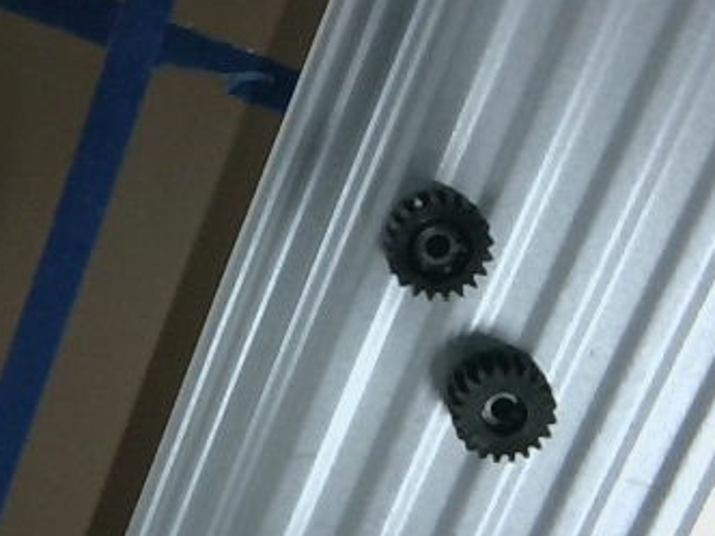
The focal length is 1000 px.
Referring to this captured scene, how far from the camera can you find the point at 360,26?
19.4 centimetres

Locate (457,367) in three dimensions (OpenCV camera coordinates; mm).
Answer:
(21, 20, 209)

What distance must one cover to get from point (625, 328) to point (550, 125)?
4.5 cm

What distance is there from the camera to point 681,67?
0.196 meters

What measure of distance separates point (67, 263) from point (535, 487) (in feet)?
0.359

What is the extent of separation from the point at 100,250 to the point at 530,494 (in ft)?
0.343

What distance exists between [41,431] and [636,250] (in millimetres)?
131

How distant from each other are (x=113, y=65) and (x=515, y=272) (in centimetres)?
9.1

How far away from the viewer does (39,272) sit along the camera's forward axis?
208 mm

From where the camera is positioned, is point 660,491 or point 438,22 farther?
point 660,491

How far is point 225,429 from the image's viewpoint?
0.699 ft

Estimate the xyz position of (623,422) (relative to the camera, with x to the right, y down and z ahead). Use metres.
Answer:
(0.056, 0.032, 0.212)

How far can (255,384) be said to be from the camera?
0.691 feet

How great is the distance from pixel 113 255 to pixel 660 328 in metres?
0.114

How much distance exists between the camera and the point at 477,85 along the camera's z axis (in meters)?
0.197

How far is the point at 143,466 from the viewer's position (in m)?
0.218

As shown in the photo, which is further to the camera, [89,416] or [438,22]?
[89,416]

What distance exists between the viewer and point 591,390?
211 millimetres

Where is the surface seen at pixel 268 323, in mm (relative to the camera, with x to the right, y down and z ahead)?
(-19, 12, 208)

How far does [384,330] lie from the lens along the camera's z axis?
208 mm
